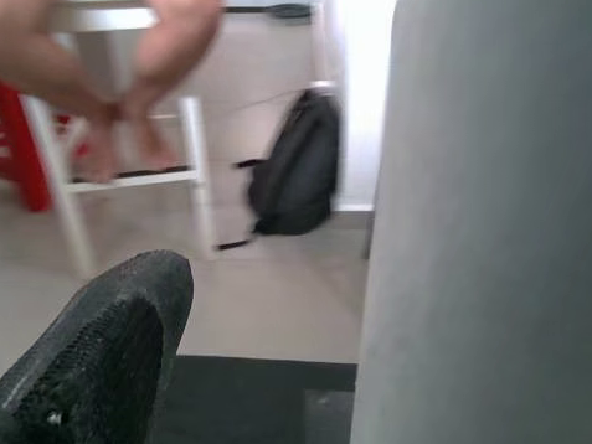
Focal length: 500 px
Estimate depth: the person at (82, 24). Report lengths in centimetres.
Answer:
91
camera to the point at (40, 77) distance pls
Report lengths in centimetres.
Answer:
90
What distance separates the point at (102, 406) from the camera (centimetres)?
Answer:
7
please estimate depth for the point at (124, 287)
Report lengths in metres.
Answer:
0.08
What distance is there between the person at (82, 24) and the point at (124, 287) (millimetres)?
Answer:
980
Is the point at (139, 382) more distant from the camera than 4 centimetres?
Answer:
Yep.
